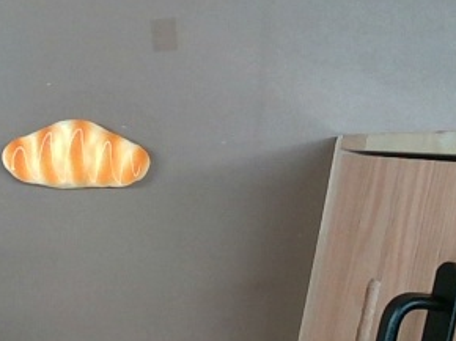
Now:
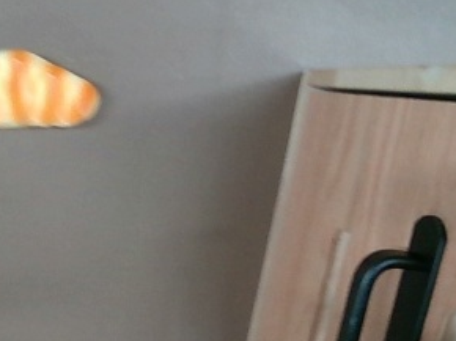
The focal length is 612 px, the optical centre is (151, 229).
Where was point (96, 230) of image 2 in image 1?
[146, 281]
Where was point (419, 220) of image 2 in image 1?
[440, 267]
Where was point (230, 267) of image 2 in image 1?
[271, 318]
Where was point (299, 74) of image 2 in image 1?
[333, 139]
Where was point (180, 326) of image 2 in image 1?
out of view
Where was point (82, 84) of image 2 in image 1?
[135, 149]
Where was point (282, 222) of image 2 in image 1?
[319, 275]
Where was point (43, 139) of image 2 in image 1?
[99, 197]
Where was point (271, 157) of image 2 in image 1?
[308, 215]
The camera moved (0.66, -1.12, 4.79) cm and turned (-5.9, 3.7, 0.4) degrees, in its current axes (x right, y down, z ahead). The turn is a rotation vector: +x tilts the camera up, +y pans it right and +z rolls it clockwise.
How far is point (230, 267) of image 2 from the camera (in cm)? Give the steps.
Match in image 1: (271, 318)
Lens distortion: small
With the camera's turn undone = (271, 318) rotated by (5.9, -3.7, -0.4) degrees = (230, 253)
Shift in y = 253 − 267 = -14 px
Pixels from centre = 253 − 229 = 24 px
Depth = (focal length × move down − pixels from centre × move ahead) ÷ shift = (612 × (-1.12) − 24 × 4.79) ÷ (-14) = (-685.44 − 114.96) ÷ (-14) = -800.4 ÷ (-14) = 57.2 cm
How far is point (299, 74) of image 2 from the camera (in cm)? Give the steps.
Match in image 1: (333, 139)
Lens distortion: small
With the camera's turn undone = (333, 139) rotated by (5.9, -3.7, -0.4) degrees = (293, 74)
Shift in x = 293 − 299 = -6 px, too small to triangulate
Depth by eye ≈ 54.0 cm
